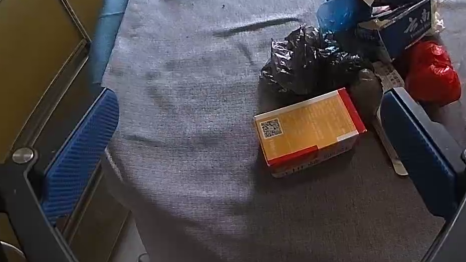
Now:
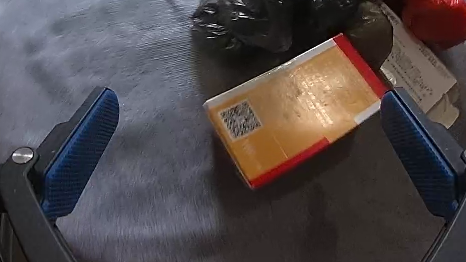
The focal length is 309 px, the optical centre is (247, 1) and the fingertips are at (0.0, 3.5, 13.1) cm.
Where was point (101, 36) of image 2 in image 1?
[200, 75]
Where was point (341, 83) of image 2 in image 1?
[335, 116]
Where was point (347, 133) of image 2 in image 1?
[330, 145]
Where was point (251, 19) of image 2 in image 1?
[287, 74]
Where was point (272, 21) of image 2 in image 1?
[299, 76]
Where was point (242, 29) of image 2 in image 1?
[281, 79]
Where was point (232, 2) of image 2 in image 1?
[279, 63]
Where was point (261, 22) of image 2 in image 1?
[293, 76]
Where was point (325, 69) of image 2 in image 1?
[327, 108]
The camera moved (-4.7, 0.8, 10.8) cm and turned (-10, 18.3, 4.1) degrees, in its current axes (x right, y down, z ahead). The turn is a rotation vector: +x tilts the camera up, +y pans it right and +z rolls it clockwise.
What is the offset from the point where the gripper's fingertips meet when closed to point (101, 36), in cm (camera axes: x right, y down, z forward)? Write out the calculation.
Same point in image 1: (200, 75)
Lens distortion: too large to triangulate
Depth ≈ 20.5 cm
Right of the camera ≈ -10.6 cm
Down from the camera ≈ 2.5 cm
Offset = (right, down, depth) - fingertips = (-10.6, 2.5, 20.5) - (0.0, 3.5, 13.1) = (-10.6, -1.0, 7.4) cm
Between the fingers? no
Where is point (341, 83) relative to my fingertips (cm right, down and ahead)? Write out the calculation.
Same point in image 1: (335, 116)
Lens distortion: noticeable, but triangulation still works here
Corrected for the turn = (335, 116) rotated by (10, -18.3, -4.1) degrees = (238, 52)
Shift in x = 238 - 341 = -103 px
Pixels from centre = 238 - 247 = -9 px
Depth = (focal length · move right - pixels from centre · move ahead) / shift = (309 · (-4.7) - (-9) · 10.8) / (-103) = (-1452.3 - (-97.2)) / (-103) = -1355.1 / (-103) = 13.2 cm
Right of the camera ≈ 4.2 cm
Down from the camera ≈ 3.7 cm
Offset = (right, down, depth) - fingertips = (4.2, 3.7, 13.2) - (0.0, 3.5, 13.1) = (4.2, 0.2, 0.1) cm
Between the fingers? maybe
